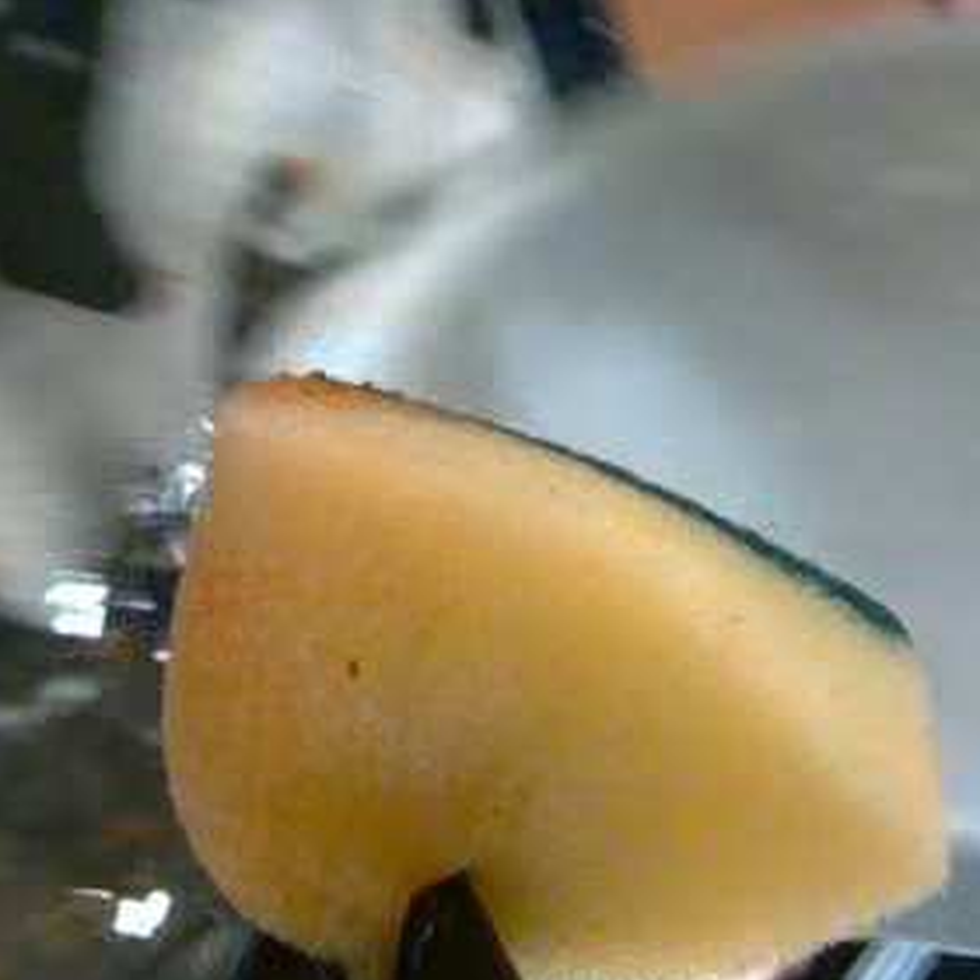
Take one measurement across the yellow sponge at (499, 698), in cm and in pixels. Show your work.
True span ≈ 5.6 cm
Edges: (174, 660), (932, 749)
Apparent span = √((932 − 174)² + (749 − 660)²) = 763 px
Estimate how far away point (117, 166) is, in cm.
20.1
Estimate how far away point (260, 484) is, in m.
0.07
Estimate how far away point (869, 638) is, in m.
0.09
